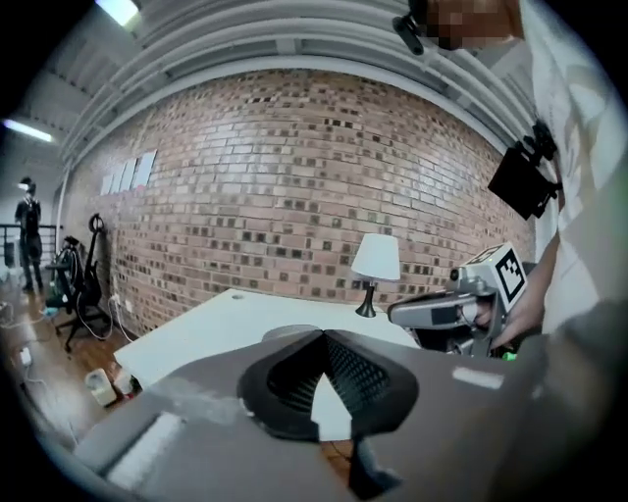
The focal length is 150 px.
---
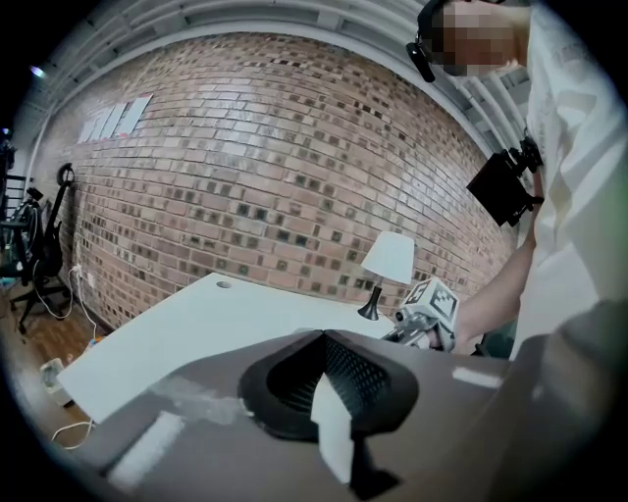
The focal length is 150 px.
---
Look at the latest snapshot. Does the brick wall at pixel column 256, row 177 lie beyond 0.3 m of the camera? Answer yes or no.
yes

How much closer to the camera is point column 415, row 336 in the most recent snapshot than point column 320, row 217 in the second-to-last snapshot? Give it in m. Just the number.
0.542

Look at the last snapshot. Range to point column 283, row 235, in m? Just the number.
0.598

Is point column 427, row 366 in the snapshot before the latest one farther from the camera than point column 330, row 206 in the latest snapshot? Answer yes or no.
no

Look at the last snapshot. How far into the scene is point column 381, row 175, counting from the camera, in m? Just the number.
0.640

